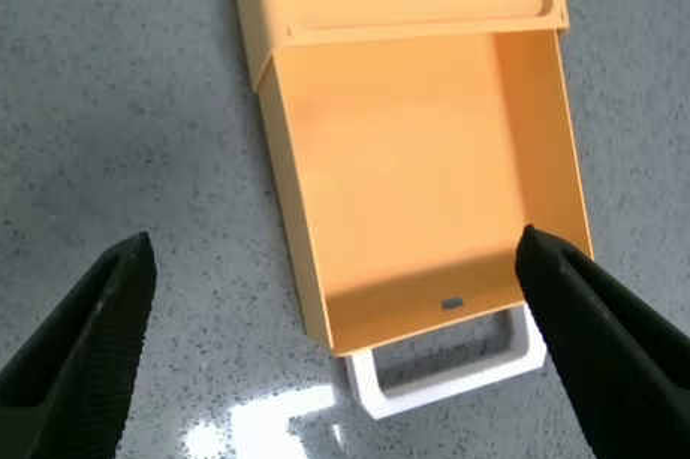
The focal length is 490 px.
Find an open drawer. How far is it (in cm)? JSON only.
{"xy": [428, 165], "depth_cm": 35.7}
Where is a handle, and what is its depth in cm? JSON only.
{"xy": [445, 379], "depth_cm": 33.1}
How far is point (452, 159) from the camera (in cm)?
36.2
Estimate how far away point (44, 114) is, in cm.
29.9
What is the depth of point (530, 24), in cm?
30.0
